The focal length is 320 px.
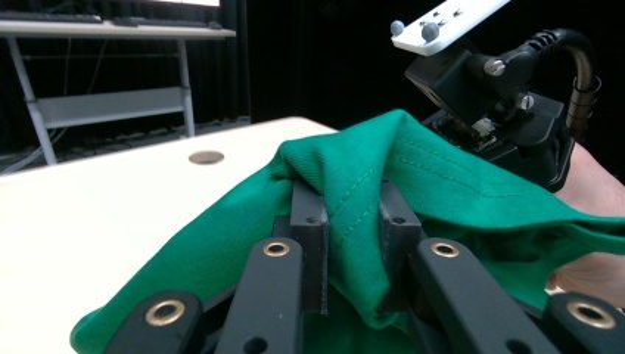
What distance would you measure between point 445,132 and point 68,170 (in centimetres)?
44.8

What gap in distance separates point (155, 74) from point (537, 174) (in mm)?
2288

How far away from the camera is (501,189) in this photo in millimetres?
95

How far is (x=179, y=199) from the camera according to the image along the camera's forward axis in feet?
1.18

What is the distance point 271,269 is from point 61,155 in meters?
2.34

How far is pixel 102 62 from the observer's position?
182.6cm

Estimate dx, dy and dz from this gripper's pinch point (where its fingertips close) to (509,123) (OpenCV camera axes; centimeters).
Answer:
(7.6, -3.1, 2.5)

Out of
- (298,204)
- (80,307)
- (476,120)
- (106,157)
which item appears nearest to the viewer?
(298,204)

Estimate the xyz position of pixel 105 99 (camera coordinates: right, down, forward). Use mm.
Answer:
(-1135, -425, 1742)

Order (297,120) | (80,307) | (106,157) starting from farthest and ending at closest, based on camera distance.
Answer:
(297,120), (106,157), (80,307)

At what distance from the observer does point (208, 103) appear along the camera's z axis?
8.058 ft

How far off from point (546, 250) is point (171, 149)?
0.48 meters

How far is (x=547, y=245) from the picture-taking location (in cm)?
9.4

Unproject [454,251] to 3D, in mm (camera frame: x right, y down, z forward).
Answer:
(31, 16, 70)

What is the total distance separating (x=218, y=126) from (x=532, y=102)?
2569mm

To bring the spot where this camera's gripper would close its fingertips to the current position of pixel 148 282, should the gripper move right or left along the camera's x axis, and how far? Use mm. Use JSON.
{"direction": "left", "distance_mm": 55}

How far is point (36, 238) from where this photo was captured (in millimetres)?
287

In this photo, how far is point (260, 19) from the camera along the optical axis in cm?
142.4

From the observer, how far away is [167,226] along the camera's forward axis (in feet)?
1.04

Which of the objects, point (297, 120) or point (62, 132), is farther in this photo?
point (62, 132)

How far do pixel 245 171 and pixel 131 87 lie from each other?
6.367 feet

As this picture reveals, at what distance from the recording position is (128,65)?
191.6 centimetres

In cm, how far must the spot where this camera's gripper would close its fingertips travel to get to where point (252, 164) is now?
35.4

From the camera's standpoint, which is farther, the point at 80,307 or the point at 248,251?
the point at 80,307

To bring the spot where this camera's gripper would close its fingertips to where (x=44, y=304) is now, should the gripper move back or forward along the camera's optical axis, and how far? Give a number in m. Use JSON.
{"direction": "forward", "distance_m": 0.114}

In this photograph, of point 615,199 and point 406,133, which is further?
point 615,199

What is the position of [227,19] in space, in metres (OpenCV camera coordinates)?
(-0.591, -1.097, 2.224)
